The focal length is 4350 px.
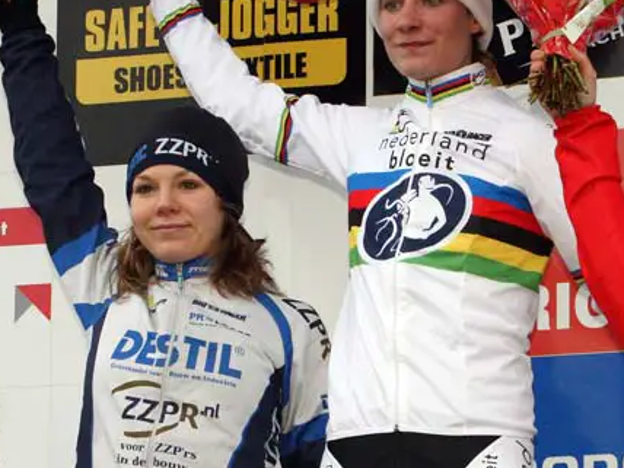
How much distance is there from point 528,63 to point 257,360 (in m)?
1.31

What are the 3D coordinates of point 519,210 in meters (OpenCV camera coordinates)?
(0.34, -0.04, 7.08)

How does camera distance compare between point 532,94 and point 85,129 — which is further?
point 85,129

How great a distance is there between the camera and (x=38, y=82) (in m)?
7.64

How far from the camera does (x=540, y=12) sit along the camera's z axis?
6.95 m

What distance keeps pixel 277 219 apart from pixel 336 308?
0.79ft

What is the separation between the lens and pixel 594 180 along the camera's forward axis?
6.66 m

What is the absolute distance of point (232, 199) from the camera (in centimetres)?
749

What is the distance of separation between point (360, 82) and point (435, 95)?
141 cm

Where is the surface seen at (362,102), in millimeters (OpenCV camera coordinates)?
(101, -263, 8726)

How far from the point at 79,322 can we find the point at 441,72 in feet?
5.68

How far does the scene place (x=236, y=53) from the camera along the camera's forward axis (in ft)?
29.3

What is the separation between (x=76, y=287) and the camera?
754cm

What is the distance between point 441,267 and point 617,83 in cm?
162

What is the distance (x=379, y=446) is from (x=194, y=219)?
2.45 ft

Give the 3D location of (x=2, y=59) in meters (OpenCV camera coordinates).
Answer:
(-0.55, -0.31, 7.72)

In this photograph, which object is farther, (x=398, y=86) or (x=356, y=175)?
(x=398, y=86)

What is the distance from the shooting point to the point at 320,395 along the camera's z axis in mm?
7425

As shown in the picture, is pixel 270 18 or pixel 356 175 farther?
pixel 270 18

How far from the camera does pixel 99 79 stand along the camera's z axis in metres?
9.09

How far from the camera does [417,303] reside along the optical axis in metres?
6.91
